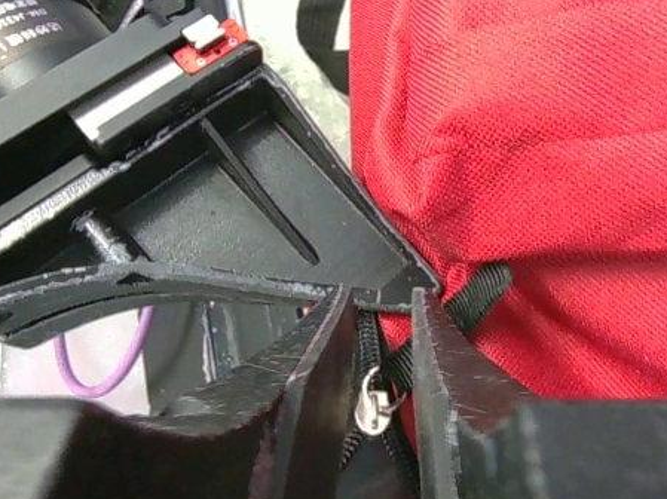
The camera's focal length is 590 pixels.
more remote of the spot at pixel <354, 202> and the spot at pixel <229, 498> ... The spot at pixel <354, 202>
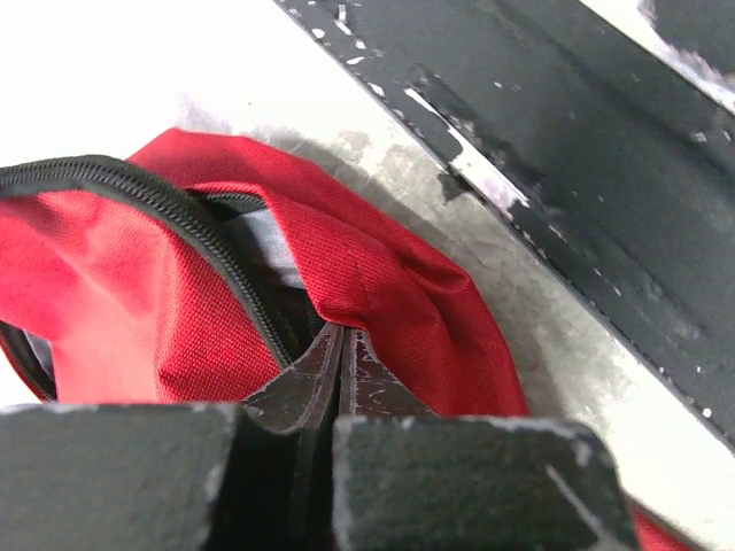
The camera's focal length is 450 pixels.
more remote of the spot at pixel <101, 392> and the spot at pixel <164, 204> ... The spot at pixel <101, 392>
